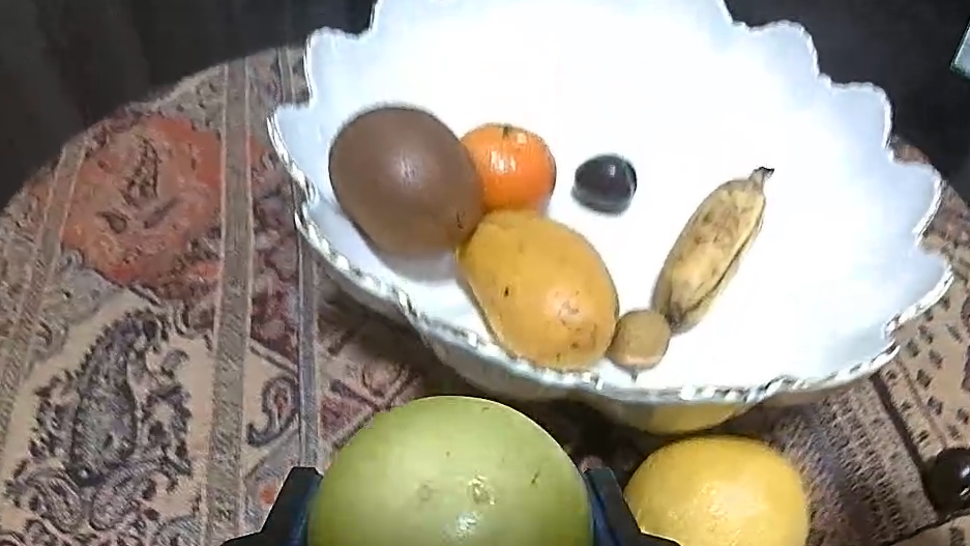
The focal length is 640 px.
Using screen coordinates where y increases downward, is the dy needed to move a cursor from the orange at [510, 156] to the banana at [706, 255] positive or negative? positive
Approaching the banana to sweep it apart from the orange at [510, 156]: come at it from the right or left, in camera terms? left
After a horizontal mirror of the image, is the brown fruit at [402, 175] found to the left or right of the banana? right
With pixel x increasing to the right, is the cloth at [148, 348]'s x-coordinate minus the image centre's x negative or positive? negative
